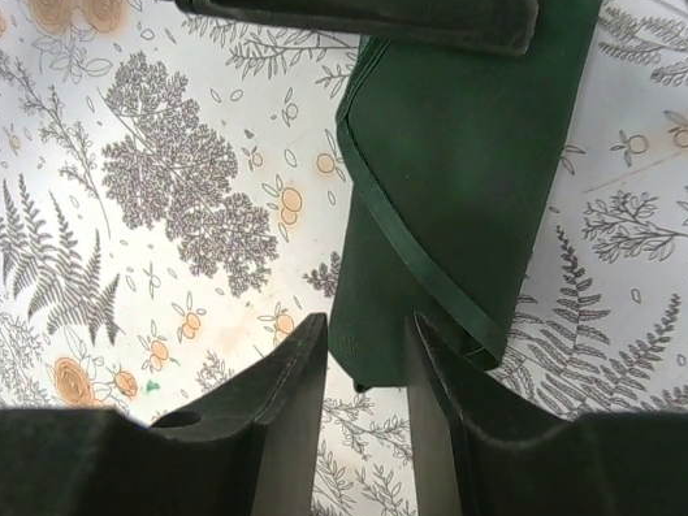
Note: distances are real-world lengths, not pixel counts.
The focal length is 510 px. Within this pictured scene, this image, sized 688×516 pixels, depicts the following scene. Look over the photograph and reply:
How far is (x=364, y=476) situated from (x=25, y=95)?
284mm

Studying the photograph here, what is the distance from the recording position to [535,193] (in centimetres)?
15.4

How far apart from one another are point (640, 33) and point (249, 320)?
200 mm

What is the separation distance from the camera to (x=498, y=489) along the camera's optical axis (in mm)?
51

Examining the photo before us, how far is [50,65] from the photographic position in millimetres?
287

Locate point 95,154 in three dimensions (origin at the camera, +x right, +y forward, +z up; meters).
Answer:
(-0.135, 0.284, 0.057)

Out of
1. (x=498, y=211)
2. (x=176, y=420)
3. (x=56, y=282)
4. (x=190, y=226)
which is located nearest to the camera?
(x=176, y=420)

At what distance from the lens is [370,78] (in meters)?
0.162

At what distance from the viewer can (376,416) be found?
9.09 inches

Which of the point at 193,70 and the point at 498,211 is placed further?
the point at 193,70

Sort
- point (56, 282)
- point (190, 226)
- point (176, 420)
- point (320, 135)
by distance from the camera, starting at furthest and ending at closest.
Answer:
point (56, 282), point (190, 226), point (320, 135), point (176, 420)

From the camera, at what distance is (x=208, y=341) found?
27.4cm

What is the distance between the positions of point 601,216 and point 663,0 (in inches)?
2.61

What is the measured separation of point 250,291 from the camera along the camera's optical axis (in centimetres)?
25.1

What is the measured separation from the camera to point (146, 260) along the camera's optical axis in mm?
284

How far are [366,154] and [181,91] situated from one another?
0.405 feet

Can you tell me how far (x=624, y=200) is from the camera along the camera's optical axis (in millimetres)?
162

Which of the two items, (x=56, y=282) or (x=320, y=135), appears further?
(x=56, y=282)

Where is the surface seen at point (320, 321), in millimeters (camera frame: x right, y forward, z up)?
(-6, 138, -17)

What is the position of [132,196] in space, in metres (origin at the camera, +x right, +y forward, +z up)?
(-0.113, 0.278, 0.033)

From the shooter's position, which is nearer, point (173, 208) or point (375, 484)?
point (375, 484)

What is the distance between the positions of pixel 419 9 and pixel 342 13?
0.019 meters

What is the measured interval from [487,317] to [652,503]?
0.135m
